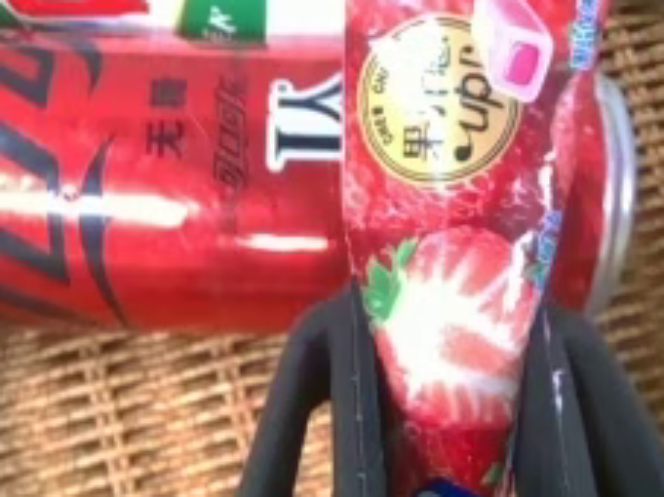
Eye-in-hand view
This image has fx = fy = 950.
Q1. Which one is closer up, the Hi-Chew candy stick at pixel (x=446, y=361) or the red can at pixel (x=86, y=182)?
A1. The Hi-Chew candy stick.

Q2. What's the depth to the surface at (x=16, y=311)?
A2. 17.8 centimetres.

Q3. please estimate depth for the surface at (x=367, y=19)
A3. 11.4 centimetres.

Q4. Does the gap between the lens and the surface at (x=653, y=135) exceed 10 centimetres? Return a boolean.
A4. True

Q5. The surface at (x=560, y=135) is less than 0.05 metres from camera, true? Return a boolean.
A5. False

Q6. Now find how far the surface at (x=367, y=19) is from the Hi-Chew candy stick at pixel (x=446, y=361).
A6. 4.1 centimetres.

